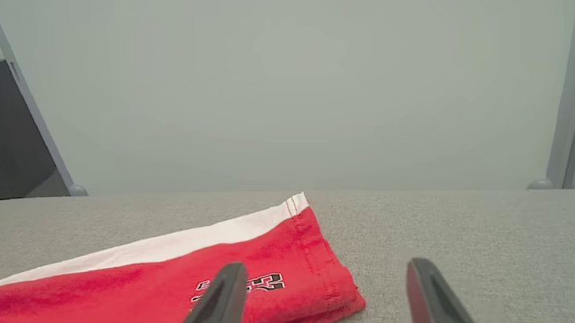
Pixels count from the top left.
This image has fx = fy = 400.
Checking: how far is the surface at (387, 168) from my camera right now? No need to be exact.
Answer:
approx. 27 in
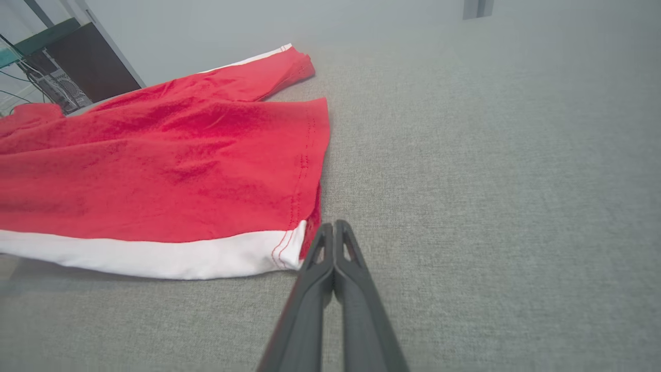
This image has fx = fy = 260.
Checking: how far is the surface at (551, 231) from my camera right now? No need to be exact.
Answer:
approx. 5 in
